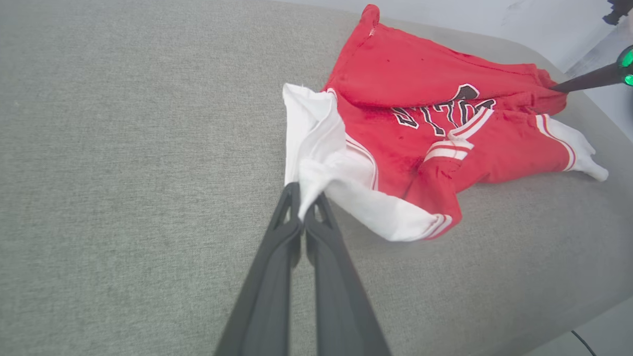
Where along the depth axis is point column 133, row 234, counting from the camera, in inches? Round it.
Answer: roughly 7 in
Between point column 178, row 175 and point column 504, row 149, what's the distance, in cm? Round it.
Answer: roughly 31 cm
